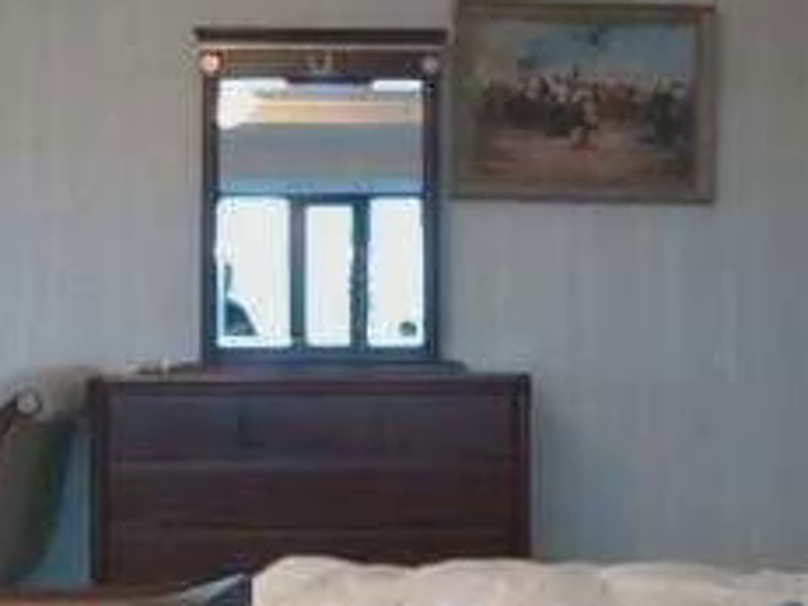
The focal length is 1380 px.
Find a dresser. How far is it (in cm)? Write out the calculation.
Pixel: (229, 471)
Edges: (93, 483), (526, 452)
Size in pixels = sqrt((526 - 93)^2 + (483 - 452)^2) = 434 px
True size ≈ 114.0 cm
Distance from the camera = focal length * true size / size in pixels = 1380 * 114.0 / 434 = 362.5 cm
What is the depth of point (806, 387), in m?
4.242
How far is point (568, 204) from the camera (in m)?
4.211
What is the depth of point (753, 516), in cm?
421.1
